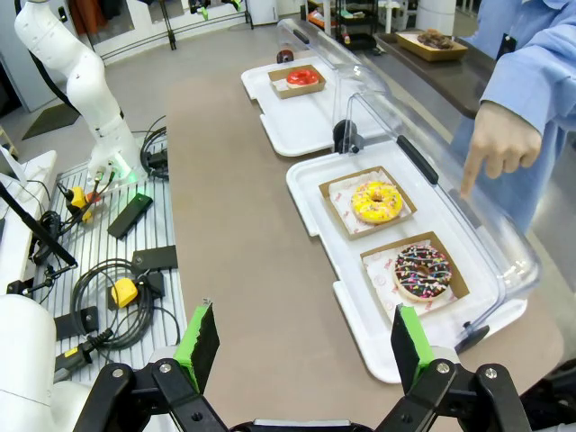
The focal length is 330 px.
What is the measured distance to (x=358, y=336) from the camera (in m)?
0.443

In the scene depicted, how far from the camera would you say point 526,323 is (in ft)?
1.446

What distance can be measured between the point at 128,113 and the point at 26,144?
142.5 cm

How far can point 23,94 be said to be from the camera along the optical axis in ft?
9.601

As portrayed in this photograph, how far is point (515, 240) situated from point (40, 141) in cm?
378.4

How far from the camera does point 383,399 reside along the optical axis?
1.330 ft

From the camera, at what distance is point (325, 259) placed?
0.554m

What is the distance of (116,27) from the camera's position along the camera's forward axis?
10.446 feet

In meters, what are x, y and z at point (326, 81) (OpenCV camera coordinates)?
(0.095, -0.402, 0.864)

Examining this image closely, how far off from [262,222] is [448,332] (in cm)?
38.1

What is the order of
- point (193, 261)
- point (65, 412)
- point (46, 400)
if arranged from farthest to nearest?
1. point (193, 261)
2. point (65, 412)
3. point (46, 400)

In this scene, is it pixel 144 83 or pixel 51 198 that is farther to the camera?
pixel 144 83

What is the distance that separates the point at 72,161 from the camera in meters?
2.284

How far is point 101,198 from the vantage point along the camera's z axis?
2.897ft

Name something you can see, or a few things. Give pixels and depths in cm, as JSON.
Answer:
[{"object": "yellow donut", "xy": [376, 201], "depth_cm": 60.8}]

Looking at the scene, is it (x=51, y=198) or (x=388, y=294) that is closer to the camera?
(x=388, y=294)

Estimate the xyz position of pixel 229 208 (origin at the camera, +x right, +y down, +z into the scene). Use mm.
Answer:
(-126, -29, 638)

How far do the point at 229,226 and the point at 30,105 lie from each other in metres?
4.428
